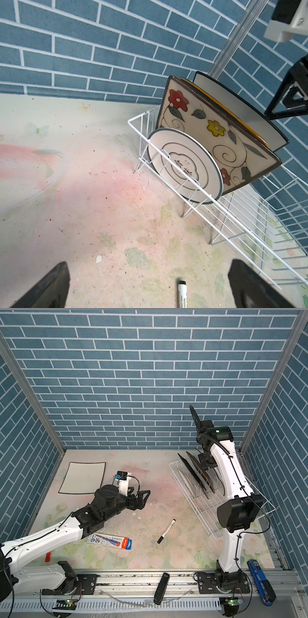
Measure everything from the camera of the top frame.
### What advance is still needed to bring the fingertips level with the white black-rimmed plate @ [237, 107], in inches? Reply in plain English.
Moving straight along its axis, the tool tip reaches the level of the white black-rimmed plate @ [237, 107] after 11.1 inches.

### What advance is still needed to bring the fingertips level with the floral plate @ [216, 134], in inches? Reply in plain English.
Moving straight along its axis, the tool tip reaches the level of the floral plate @ [216, 134] after 9.1 inches.

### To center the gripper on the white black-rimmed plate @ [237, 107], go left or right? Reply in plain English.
For alignment with the white black-rimmed plate @ [237, 107], the direction of travel is right.

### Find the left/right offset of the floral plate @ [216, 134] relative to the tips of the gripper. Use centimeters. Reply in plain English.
The left-right offset of the floral plate @ [216, 134] with respect to the end effector is 12.2 centimeters to the right.

